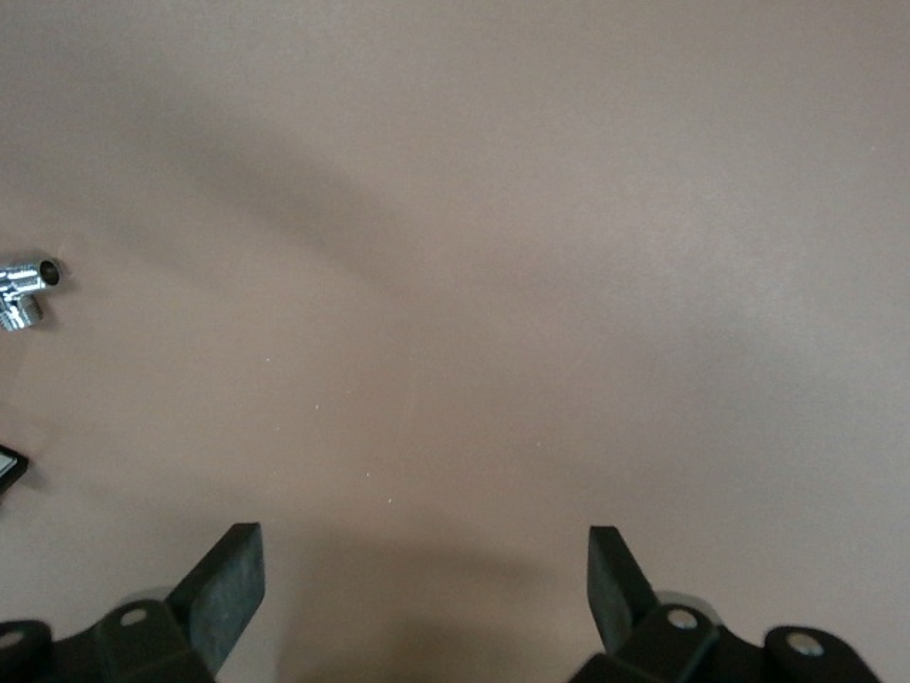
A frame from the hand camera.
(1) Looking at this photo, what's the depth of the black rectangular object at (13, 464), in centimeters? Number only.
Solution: 35.5
